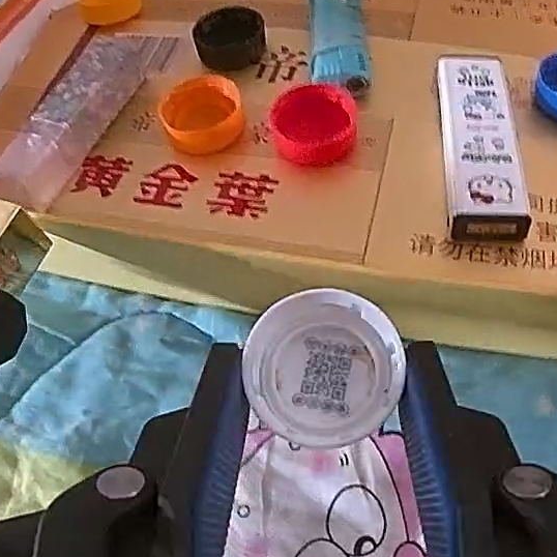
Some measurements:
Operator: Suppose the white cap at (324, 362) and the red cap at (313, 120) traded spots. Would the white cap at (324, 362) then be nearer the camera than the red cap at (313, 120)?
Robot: No.
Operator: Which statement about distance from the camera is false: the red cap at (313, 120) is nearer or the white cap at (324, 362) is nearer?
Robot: The red cap is nearer.
